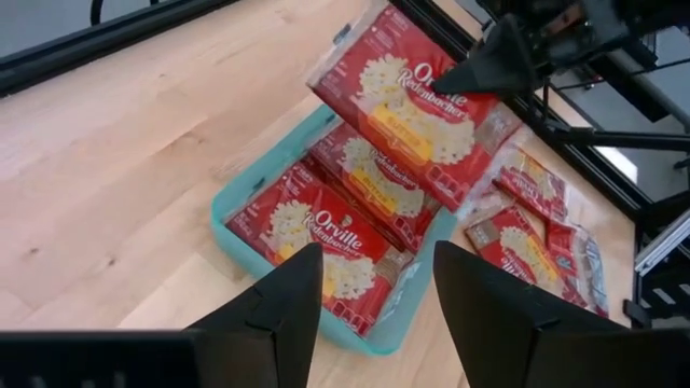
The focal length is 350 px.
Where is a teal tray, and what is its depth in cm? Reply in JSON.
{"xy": [382, 343], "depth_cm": 27.9}
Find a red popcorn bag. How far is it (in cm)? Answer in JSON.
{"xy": [298, 215], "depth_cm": 32.3}
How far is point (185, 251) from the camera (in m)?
0.299
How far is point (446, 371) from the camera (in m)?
0.352
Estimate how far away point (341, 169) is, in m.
0.367
